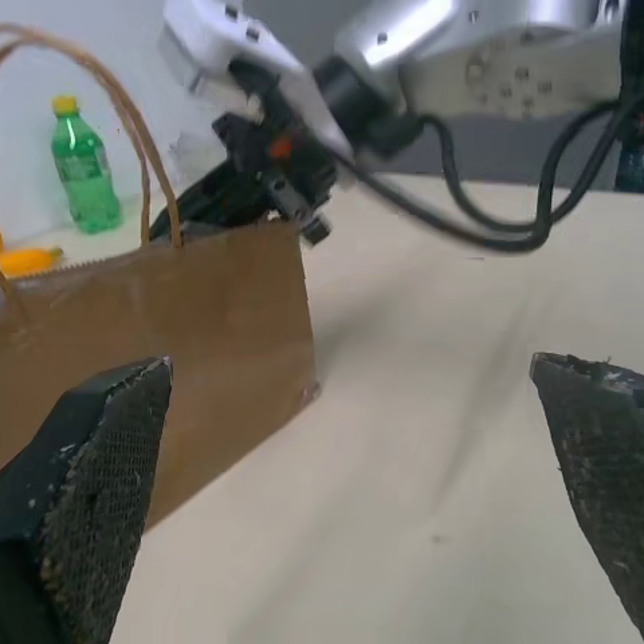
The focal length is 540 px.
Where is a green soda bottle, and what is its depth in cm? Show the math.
Pixel: (78, 148)
Edges: (63, 95), (100, 231)
Apparent size = √((100 - 63)² + (231 - 95)²) = 141 px
Physical size ≈ 16.0 cm
Distance = focal length · physical size / apparent size = 540 · 16.0 / 141 = 61.3 cm
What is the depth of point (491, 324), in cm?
38.6
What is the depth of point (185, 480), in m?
0.268
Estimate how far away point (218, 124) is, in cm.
27.2
